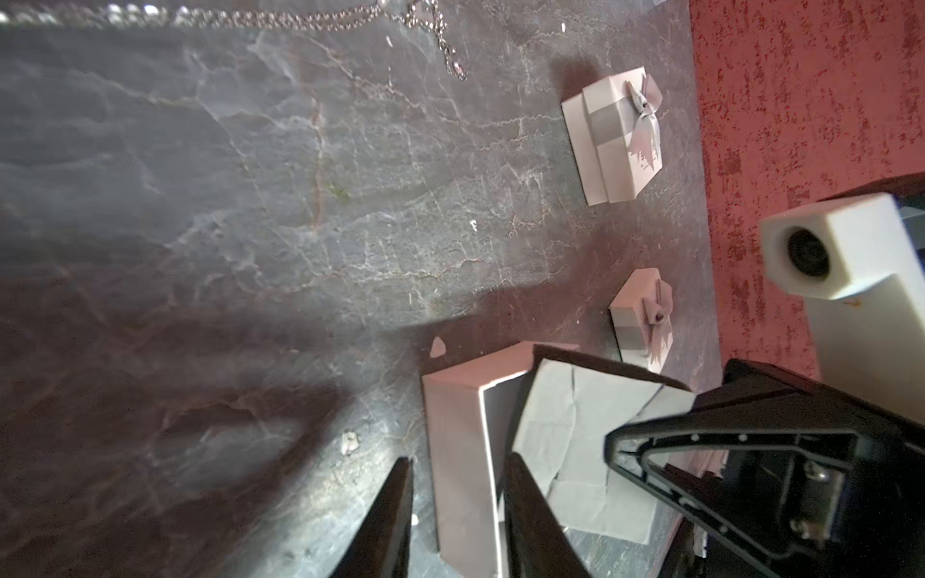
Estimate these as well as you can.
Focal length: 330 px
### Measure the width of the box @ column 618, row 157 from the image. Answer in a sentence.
To fit around the box @ column 618, row 157, the fingers should spread 2.5 in.

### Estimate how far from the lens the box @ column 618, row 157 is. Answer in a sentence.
The box @ column 618, row 157 is at a depth of 8.7 in.

